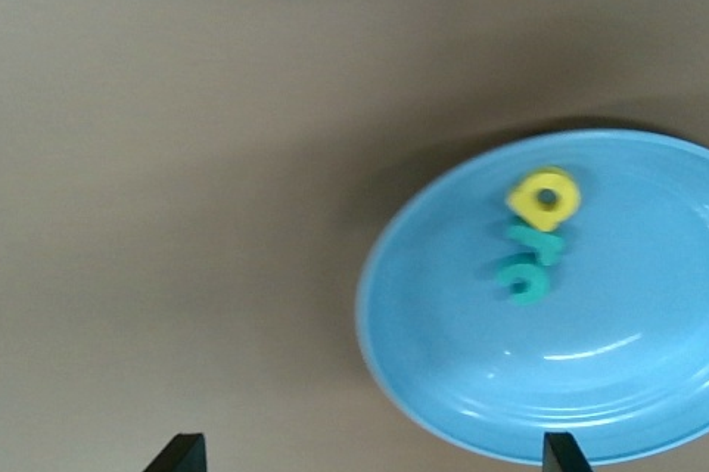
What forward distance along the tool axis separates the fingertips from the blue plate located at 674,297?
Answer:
About 4.0in
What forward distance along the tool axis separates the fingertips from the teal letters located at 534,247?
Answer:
About 3.8in
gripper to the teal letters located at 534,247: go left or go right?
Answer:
Right
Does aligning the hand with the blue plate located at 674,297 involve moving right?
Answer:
Yep
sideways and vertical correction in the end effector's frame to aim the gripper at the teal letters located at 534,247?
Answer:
Right by 2.5in / up by 1.8in
